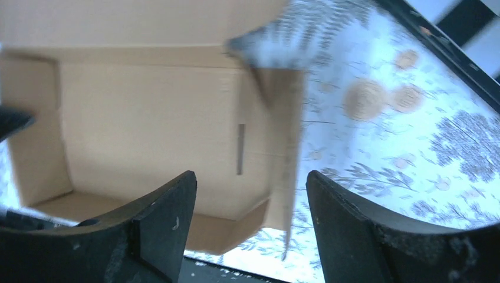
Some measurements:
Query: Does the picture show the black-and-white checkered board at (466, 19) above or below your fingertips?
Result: above
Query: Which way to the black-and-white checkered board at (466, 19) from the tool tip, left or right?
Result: right
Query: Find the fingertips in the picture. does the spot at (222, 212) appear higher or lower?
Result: lower
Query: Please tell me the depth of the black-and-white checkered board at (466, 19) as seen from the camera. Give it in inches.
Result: approximately 8.7 inches
